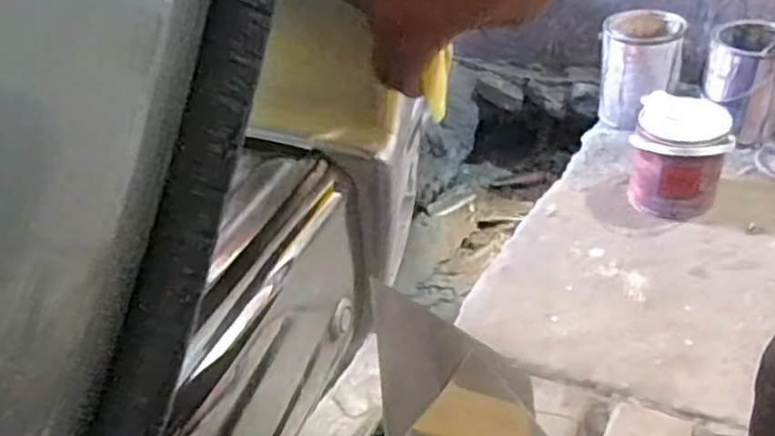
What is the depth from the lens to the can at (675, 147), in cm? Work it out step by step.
Opposite edges: (679, 95), (679, 221)
Physical span across the line of sight ≈ 21.9 cm
Span in the image = 221 − 95 = 126 px
Focal length ≈ 690 px
Depth = focal length × physical span ÷ span in the image = 690 × 21.9 ÷ 126 = 119.9 cm
